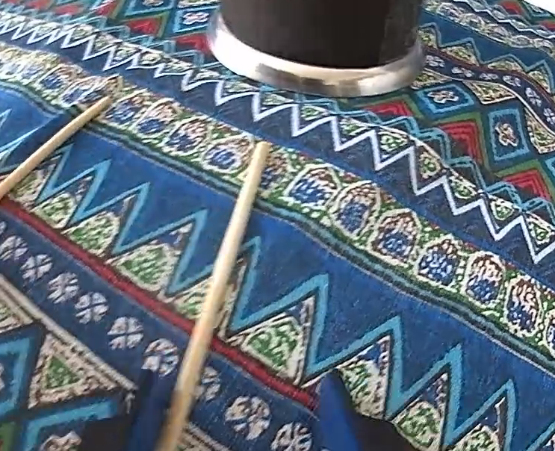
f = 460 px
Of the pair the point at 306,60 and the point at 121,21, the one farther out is the point at 121,21.
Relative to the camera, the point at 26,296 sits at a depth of 5.4in.
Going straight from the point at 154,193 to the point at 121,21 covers 5.6in.
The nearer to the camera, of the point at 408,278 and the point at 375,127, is the point at 408,278.
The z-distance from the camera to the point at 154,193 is 6.6in.
